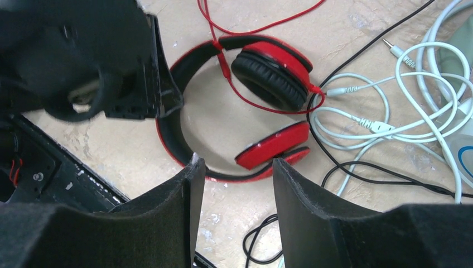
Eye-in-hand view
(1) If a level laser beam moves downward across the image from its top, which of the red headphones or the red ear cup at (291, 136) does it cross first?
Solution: the red headphones
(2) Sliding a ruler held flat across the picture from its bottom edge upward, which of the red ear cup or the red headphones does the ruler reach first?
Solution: the red ear cup
